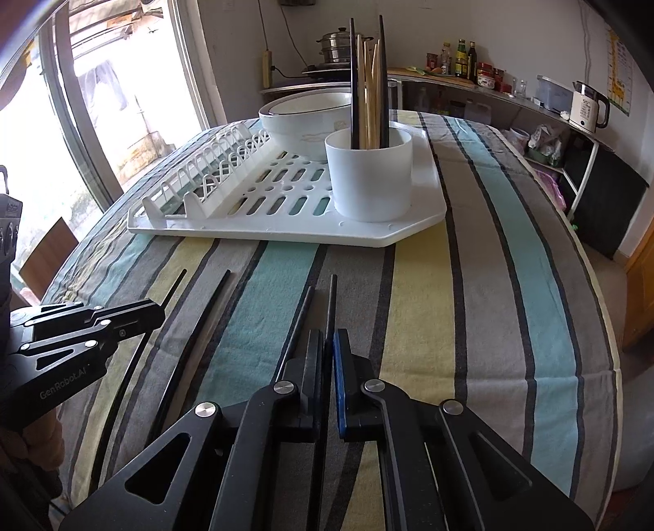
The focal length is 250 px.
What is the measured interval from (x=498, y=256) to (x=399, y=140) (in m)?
0.125

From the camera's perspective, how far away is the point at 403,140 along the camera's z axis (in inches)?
6.81

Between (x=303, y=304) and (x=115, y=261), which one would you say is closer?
(x=303, y=304)

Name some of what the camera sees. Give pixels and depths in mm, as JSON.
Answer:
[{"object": "white dish rack", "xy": [262, 231], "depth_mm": 195}, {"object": "white utensil cup", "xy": [370, 178], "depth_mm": 163}]

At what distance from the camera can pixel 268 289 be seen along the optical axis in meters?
0.176

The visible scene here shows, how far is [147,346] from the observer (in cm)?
15.3

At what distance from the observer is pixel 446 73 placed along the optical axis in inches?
36.34

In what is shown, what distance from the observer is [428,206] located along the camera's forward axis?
0.187 m

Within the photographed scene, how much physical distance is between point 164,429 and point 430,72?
132.4cm

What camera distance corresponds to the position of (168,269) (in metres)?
0.205

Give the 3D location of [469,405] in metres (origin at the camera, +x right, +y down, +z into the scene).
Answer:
(0.079, 0.072, 0.108)

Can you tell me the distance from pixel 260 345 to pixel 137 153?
3.973 m

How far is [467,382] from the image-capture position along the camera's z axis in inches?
4.61

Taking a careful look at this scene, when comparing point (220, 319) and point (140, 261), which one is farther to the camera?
point (140, 261)

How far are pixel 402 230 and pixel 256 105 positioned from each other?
4.450 ft

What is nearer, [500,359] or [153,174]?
[500,359]

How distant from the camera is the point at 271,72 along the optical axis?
3.395 ft

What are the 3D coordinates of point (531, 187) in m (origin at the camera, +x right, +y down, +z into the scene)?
(0.268, -0.113, 0.229)
